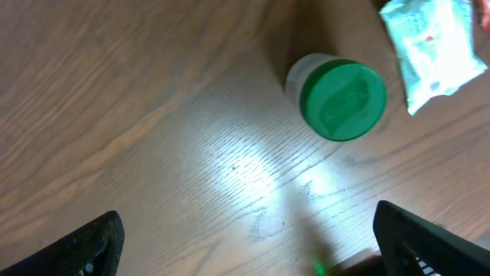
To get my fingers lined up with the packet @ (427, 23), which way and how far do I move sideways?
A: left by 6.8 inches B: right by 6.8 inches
B
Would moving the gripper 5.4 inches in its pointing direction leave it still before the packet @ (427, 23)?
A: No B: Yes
B
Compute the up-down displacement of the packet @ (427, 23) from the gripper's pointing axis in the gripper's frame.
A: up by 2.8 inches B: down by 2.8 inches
A
